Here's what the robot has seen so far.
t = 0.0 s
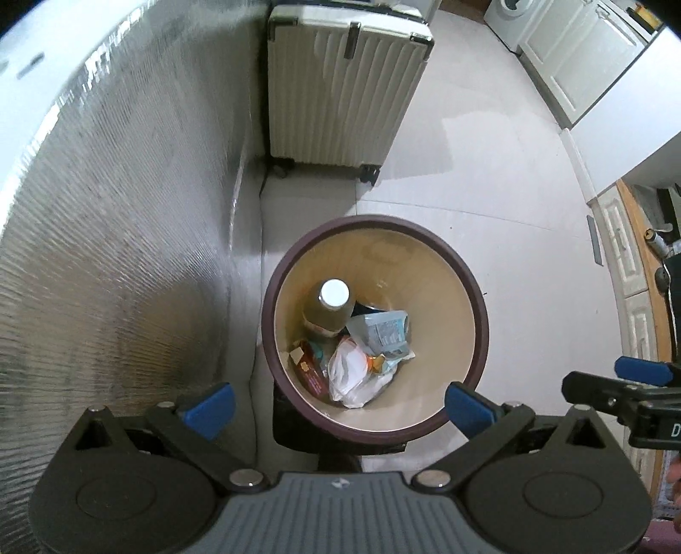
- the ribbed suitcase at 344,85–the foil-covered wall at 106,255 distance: 0.669 metres
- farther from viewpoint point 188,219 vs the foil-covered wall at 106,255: point 188,219
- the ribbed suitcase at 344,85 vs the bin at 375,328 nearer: the bin
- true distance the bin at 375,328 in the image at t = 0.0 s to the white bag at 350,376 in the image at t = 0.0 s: 0.083 metres
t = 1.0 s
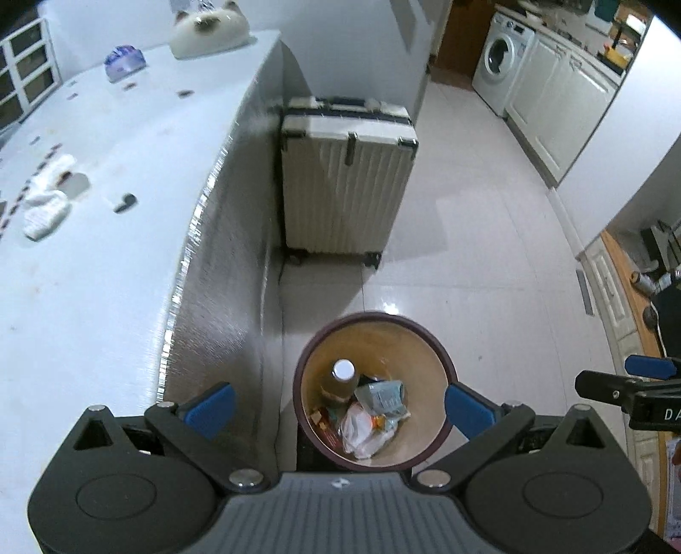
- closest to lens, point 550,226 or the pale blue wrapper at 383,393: the pale blue wrapper at 383,393
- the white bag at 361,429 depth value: 0.581 metres
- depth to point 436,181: 1.407 metres
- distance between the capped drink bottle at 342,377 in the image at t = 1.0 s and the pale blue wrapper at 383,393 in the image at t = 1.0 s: 0.144 metres
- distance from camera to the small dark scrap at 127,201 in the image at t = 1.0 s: 0.259 metres
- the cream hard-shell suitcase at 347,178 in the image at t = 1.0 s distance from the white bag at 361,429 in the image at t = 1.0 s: 0.611 metres
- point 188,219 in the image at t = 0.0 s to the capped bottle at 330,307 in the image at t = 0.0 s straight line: 0.183 metres
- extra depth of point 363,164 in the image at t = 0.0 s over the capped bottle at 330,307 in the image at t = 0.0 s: 0.512 metres
